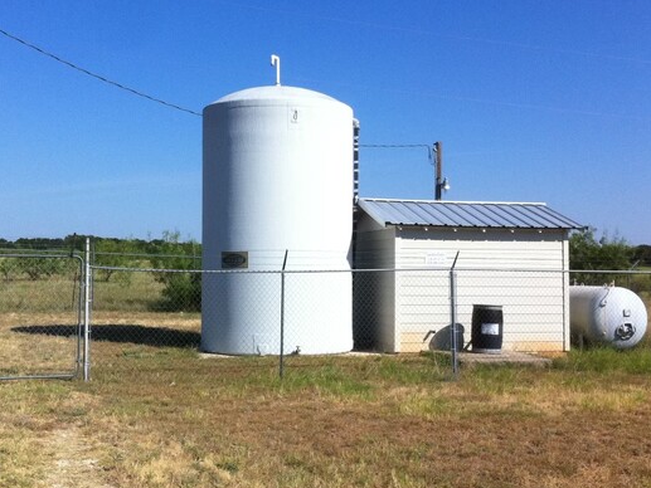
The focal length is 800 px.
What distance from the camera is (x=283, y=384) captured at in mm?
11790

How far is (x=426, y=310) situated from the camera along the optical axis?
16238 millimetres

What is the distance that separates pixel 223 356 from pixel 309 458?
778 centimetres

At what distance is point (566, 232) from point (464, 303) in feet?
9.29

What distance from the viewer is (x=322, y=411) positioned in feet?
32.7

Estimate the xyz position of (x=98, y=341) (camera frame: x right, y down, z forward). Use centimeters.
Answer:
(-487, 210, 1721)

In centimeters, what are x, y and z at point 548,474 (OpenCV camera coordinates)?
(193, 200, 703)

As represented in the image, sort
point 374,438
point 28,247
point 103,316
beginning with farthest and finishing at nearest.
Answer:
1. point 28,247
2. point 103,316
3. point 374,438

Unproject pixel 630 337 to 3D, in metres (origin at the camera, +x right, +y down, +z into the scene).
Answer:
(6.56, 2.02, 17.45)

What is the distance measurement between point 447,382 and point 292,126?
5.83 metres

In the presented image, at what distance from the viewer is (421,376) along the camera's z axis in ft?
41.7

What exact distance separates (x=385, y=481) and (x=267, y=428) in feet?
8.07

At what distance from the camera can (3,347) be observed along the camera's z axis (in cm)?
1576

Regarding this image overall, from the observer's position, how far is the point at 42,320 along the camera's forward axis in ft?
70.4

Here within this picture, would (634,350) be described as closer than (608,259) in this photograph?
Yes

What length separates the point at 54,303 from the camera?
91.1 ft

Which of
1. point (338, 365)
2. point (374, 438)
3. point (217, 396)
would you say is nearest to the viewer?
point (374, 438)

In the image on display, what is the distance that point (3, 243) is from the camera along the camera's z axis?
118 feet

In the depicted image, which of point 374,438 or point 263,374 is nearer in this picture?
point 374,438

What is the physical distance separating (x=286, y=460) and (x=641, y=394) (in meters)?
6.18

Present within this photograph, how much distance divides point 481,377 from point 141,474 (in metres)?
7.11

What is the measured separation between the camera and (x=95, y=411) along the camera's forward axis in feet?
31.8

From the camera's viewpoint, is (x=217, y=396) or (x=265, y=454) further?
(x=217, y=396)
